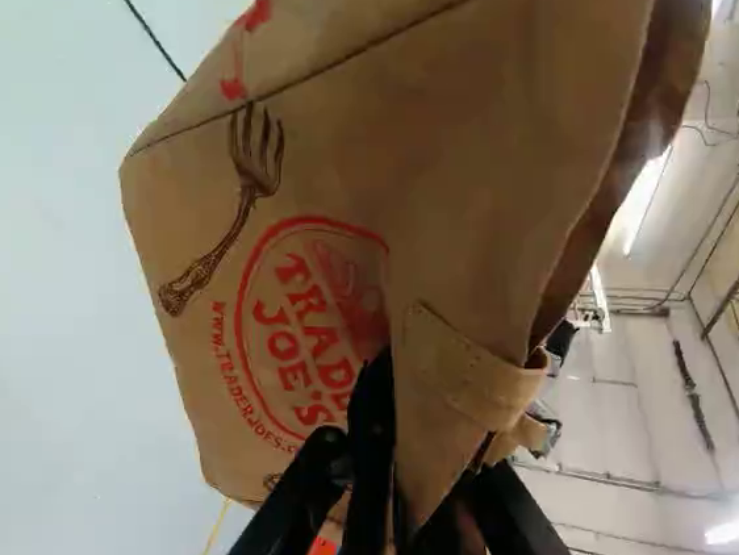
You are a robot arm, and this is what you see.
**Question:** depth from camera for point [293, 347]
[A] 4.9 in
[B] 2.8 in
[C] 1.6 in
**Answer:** A

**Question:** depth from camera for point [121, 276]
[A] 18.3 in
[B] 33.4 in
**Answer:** B

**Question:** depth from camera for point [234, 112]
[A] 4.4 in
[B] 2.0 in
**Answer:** A

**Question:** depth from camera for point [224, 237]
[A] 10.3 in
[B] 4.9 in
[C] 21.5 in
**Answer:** B

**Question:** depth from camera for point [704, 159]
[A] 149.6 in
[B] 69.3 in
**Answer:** A

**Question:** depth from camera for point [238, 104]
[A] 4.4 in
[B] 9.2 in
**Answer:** A

